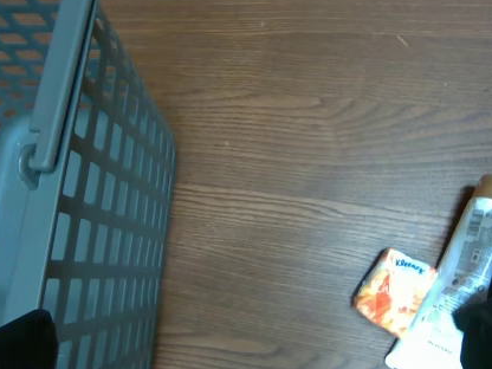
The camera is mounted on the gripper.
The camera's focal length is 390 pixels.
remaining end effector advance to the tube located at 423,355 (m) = 0.19
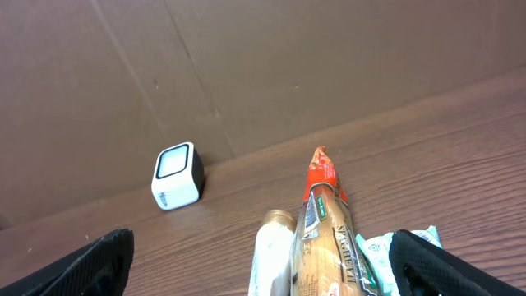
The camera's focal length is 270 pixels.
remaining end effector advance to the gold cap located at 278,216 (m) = 0.20
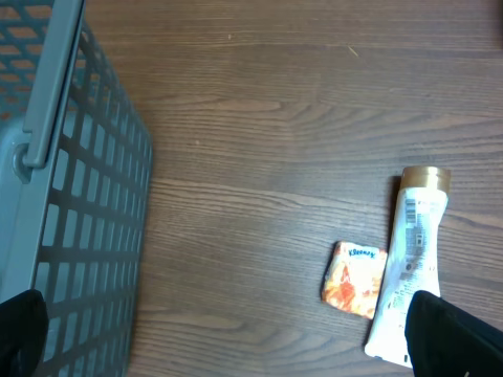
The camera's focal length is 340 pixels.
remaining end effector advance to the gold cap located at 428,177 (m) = 0.26
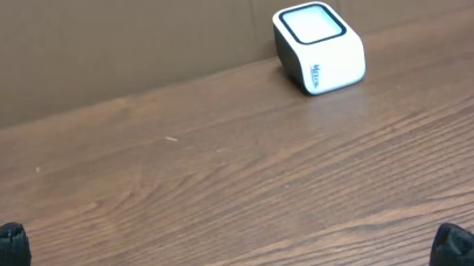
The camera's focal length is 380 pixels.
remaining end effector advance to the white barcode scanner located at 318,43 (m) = 0.41
